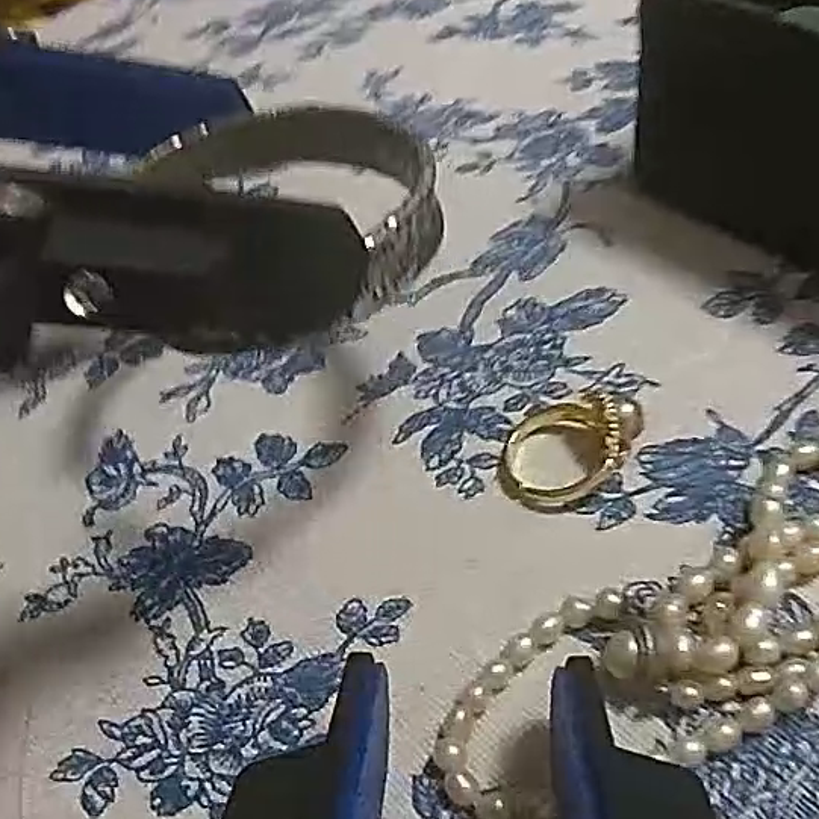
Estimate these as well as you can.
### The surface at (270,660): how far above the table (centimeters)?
0.0

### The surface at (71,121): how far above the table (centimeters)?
5.7

